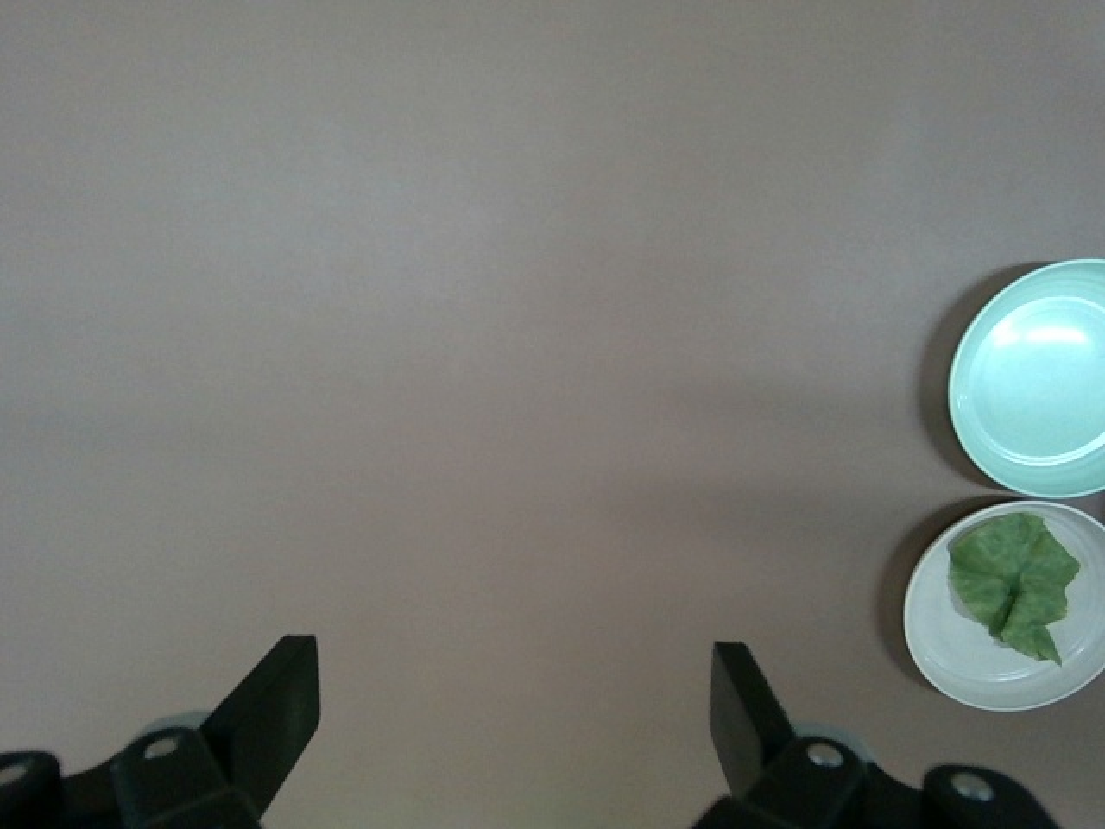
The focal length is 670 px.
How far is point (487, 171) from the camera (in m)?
0.55
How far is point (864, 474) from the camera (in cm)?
58.9
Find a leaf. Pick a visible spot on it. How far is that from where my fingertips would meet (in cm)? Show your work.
Where the fingertips would meet: at (515, 675), depth ≈ 16.4 cm
Leaf: at (1010, 574), depth ≈ 58.4 cm
Forward = object depth - fingertip depth = 58.4 - 16.4 = 42.0 cm
Right of the fingertips ≈ 40.9 cm
Down from the fingertips ≈ 7.2 cm
Straight-line distance = √(forward² + right² + down²) = √(42.0² + 40.9² + 7.2²) = 59.1 cm
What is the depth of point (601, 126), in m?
0.54
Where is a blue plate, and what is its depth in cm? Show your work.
Position in the image: (1026, 387)
Edges: (1027, 275), (1027, 493)
Span in the image = 493 - 275 = 218 px
Real span ≈ 18.2 cm
Depth = focal length × real span / span in the image = 670 × 18.2 / 218 = 55.9 cm
